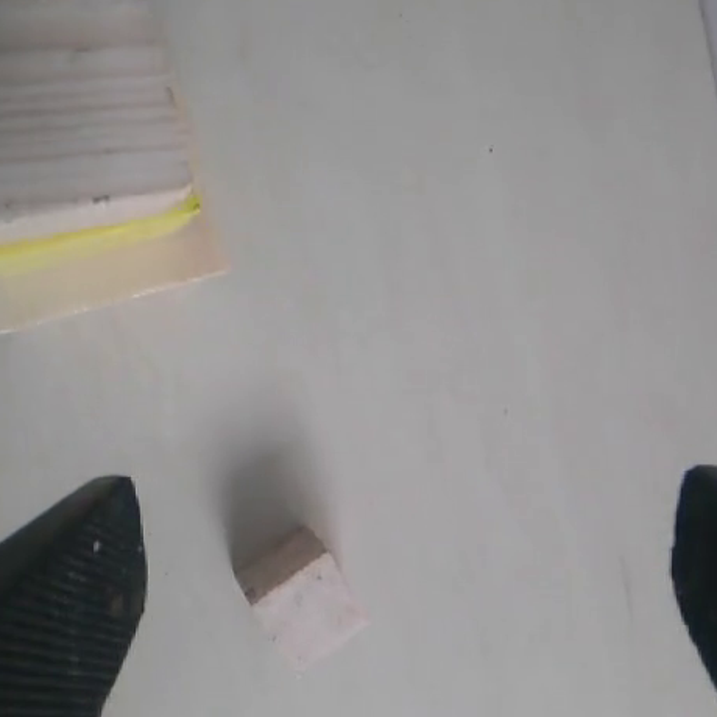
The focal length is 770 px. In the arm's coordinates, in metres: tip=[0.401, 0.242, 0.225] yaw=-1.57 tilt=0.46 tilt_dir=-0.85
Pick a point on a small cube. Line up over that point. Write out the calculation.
Small cube: pixel (306, 610)
Going straight down, the gripper lands at: (202, 355)
Offset right in the image ~ 0.038 m
Offset up in the image ~ -0.106 m
Image right, in the arm's axes = (cos(yaw), sin(yaw)) = (cos(-1.57), sin(-1.57)) = (0.001, -1.000)
Image up, in the arm's axes = (-sin(yaw), cos(yaw)) = (1.000, 0.001)
Move = offset right * image right + offset up * image up = 0.038 * (0.001, -1.000) + (-0.106) * (1.000, 0.001) = (-0.106, -0.038) m
New position = tip + move = (0.401, 0.242) + (-0.106, -0.038) = (0.295, 0.204) m
Distance to move = sqrt((-0.106)**2 + (-0.038)**2) = 0.113 m
Lined up to begin with (within 0.02 m)? 0.113 >= 0.02, so no
